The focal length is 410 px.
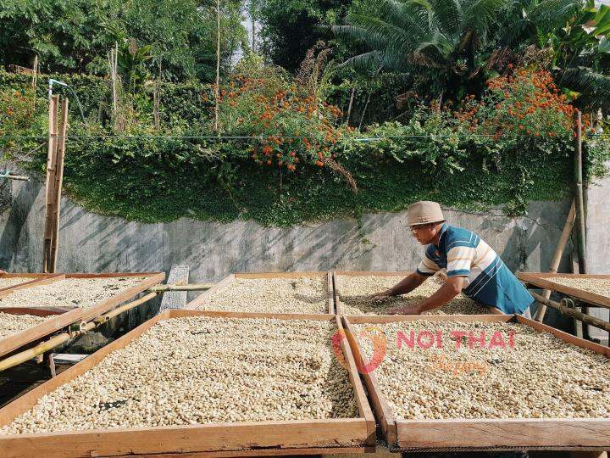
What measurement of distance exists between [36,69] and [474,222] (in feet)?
31.0

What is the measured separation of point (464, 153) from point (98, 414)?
17.7 feet

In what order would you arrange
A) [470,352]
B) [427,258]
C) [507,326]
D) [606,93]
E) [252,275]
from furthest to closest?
[606,93] > [252,275] > [427,258] > [507,326] > [470,352]

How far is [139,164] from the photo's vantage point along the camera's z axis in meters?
5.95

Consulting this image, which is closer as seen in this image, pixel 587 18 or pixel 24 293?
pixel 24 293

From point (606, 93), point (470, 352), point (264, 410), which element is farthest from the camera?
point (606, 93)

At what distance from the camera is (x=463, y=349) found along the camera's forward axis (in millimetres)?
2088

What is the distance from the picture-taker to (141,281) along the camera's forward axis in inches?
150

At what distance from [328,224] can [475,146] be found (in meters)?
2.31

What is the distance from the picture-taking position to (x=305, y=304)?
3.13 metres

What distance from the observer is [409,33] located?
995cm

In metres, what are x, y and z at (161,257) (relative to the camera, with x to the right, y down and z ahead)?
(-2.08, 0.41, 5.96)

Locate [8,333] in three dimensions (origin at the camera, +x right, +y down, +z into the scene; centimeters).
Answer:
(-161, 57, 222)

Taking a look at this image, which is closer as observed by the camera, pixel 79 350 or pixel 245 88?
pixel 79 350

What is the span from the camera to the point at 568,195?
568cm

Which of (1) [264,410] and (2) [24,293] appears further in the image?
(2) [24,293]

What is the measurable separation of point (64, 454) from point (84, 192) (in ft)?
18.1

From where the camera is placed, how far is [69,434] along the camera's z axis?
121 cm

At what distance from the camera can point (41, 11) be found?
11.1 meters

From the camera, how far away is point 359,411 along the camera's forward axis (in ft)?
4.48

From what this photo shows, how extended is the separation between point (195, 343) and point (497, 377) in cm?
147

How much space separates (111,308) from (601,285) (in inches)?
160

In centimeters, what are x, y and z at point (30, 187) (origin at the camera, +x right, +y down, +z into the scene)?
(-405, -62, 607)
